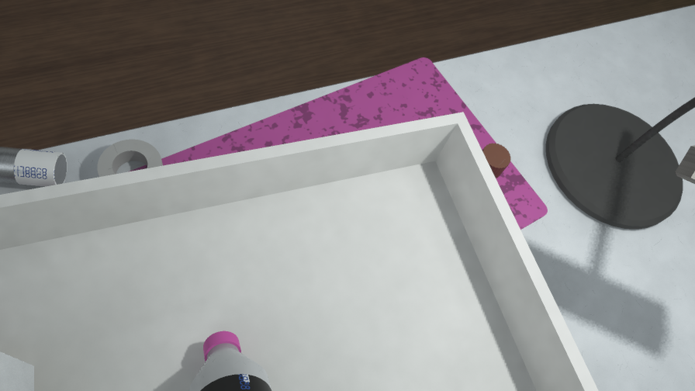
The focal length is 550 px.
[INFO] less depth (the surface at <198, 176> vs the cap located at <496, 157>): the surface at <198, 176>
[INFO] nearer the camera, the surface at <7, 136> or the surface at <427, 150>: the surface at <427, 150>
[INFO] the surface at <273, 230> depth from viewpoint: 21.1 inches
